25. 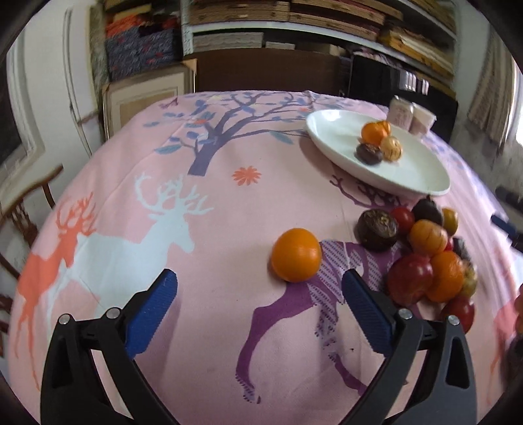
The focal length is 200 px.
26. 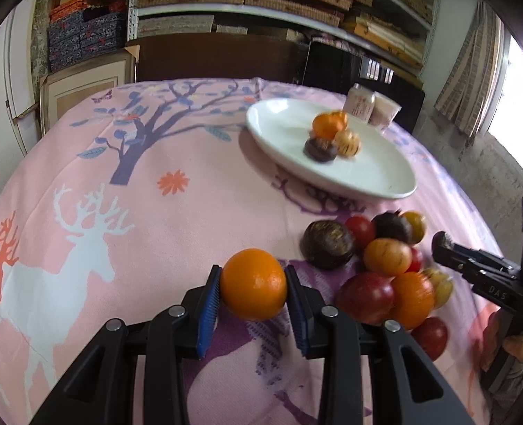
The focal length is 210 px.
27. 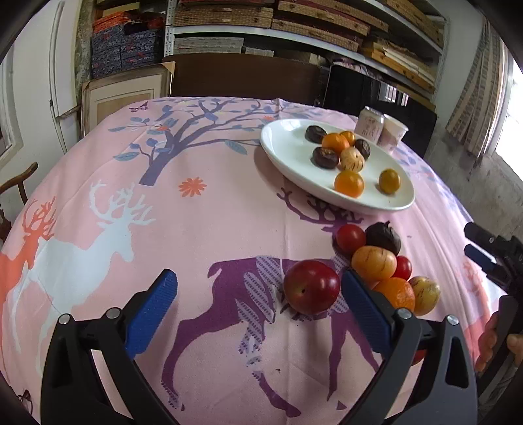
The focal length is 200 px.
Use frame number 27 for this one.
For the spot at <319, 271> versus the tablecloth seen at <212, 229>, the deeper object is the tablecloth seen at <212, 229>.
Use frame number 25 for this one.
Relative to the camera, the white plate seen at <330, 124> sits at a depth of 0.322 m.
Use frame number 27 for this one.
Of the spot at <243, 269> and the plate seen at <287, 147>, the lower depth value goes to the spot at <243, 269>.
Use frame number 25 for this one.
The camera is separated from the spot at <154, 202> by 0.194 m.
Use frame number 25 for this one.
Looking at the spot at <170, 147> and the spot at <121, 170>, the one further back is the spot at <170, 147>.
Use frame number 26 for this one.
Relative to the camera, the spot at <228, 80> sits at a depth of 0.460 m.
